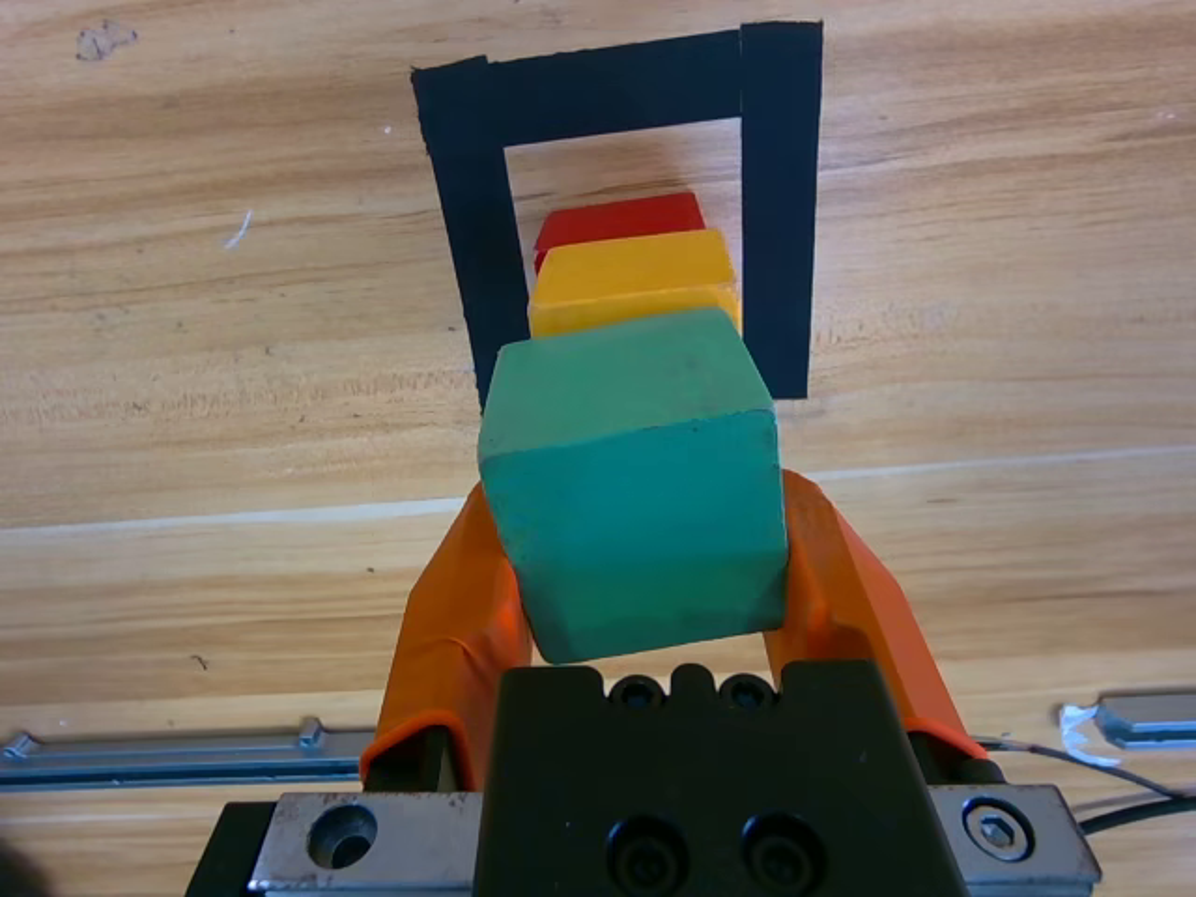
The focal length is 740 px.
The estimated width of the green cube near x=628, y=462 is 42 millimetres.
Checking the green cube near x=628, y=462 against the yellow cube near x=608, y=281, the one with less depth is the green cube.
